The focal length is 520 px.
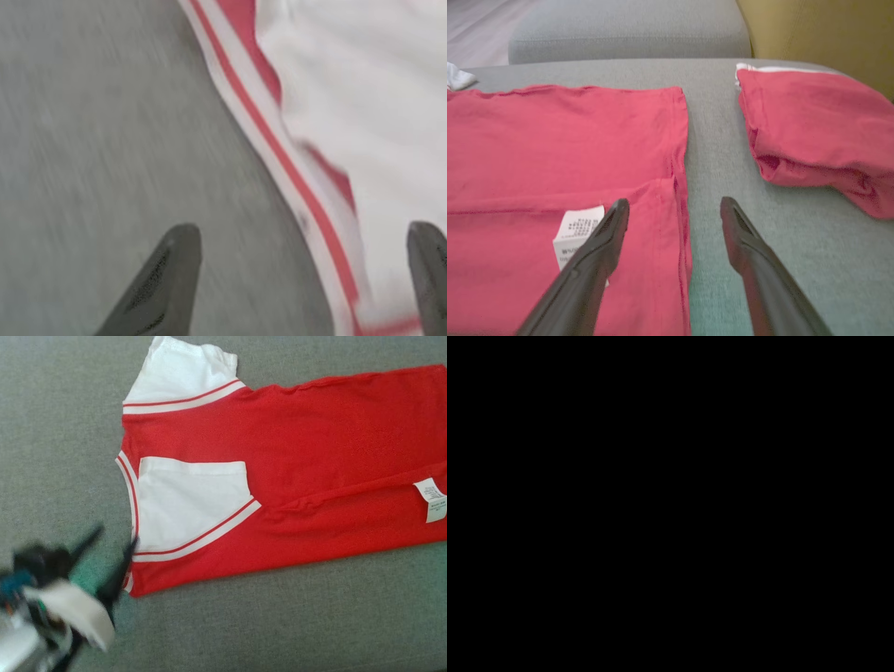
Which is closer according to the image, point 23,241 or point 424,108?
point 23,241

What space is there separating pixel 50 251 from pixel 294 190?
59 millimetres

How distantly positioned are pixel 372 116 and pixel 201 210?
2.41 inches

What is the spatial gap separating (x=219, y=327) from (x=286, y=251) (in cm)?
2.4

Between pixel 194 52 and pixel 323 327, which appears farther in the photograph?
pixel 194 52

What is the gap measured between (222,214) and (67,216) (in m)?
0.035

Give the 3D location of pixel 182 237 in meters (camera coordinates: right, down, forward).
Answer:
(-0.007, 0.013, 0.097)

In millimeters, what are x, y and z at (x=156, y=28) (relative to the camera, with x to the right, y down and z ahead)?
(-18, -39, 153)

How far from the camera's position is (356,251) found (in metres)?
0.128

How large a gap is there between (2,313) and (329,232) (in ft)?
0.247

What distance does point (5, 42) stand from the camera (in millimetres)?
145

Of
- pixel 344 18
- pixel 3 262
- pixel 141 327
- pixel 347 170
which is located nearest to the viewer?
pixel 141 327

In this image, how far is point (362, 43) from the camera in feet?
0.540

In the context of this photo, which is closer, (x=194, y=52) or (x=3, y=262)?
(x=3, y=262)

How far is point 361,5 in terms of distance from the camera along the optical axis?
6.77 inches

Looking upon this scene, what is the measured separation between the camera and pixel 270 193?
5.20 inches

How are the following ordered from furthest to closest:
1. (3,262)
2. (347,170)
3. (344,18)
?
1. (344,18)
2. (347,170)
3. (3,262)

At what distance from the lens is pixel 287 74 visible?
152 millimetres

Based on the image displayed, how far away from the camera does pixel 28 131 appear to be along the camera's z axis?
0.133 m

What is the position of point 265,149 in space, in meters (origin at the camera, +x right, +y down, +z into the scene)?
(0.012, -0.005, 0.139)

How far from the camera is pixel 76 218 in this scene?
12.4 centimetres

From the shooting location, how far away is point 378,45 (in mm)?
165

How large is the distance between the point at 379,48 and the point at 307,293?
0.087m
